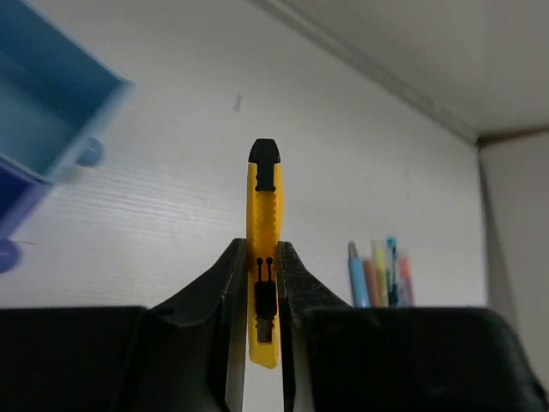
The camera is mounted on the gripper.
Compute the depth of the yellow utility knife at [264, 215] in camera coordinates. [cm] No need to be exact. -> Looks like 14 centimetres.
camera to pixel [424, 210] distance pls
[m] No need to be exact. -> The depth is 0.52 metres.
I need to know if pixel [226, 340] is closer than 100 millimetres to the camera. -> Yes
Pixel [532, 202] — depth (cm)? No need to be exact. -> That's 65 centimetres.
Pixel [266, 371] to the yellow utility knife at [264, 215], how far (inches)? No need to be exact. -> approx 9 inches
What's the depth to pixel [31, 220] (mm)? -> The camera is 215 millimetres from pixel [31, 220].
